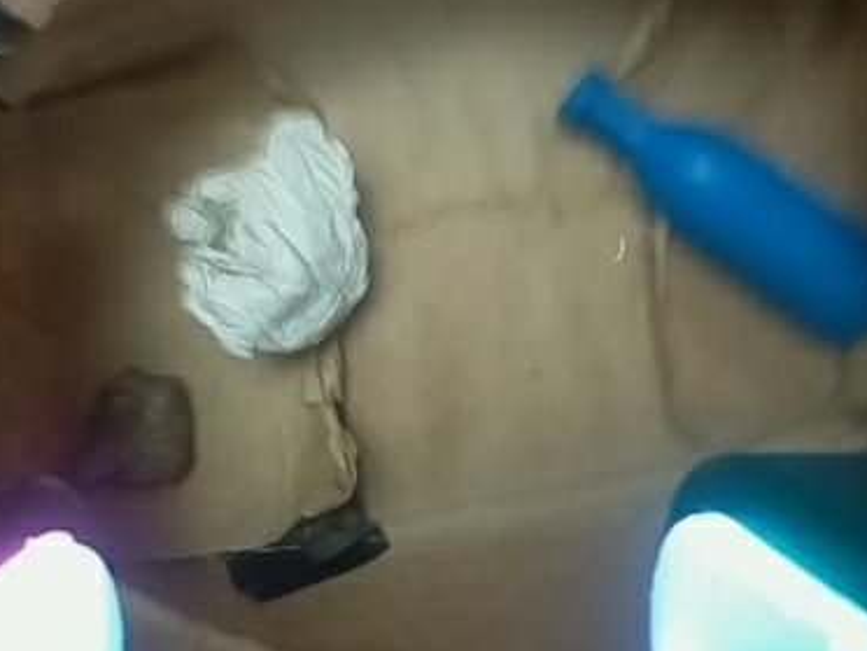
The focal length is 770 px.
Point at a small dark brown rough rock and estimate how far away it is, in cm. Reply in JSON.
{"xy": [138, 425], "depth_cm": 22.8}
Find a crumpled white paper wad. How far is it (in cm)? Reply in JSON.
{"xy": [269, 239], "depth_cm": 19.8}
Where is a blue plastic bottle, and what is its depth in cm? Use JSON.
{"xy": [737, 208], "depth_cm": 21.1}
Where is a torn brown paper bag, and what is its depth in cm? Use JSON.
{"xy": [488, 365], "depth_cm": 23.9}
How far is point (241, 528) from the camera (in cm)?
23.4
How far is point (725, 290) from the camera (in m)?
0.231
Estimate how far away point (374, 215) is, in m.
0.241
